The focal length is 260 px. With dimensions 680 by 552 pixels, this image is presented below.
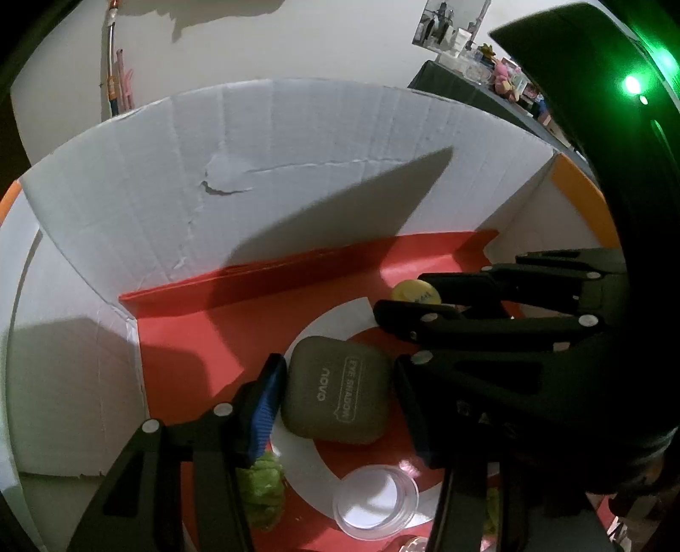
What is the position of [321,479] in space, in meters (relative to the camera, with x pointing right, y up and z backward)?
(-0.009, -0.083, -0.095)

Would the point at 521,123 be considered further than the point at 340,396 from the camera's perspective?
Yes

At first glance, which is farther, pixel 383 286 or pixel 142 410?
pixel 383 286

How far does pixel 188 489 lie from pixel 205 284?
0.315 feet

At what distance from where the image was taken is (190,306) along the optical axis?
112mm

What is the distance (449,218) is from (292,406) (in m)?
0.126

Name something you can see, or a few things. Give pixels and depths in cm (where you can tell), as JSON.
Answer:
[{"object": "clear lid", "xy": [375, 501]}, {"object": "grey eye shadow case", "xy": [337, 391], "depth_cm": 9.8}]

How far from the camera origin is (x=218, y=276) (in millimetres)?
105

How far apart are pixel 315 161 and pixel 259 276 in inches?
2.31

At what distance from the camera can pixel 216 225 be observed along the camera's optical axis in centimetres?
8.6

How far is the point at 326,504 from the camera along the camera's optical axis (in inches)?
3.49

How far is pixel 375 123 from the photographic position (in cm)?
7.5

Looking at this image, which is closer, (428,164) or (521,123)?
(428,164)

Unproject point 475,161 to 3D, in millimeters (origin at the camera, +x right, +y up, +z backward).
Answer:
(65, 64, -102)

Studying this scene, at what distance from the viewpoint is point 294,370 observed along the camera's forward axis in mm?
104

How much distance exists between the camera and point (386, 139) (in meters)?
0.082

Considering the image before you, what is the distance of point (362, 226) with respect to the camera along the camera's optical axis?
4.69 inches

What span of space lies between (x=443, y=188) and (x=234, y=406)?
0.130m
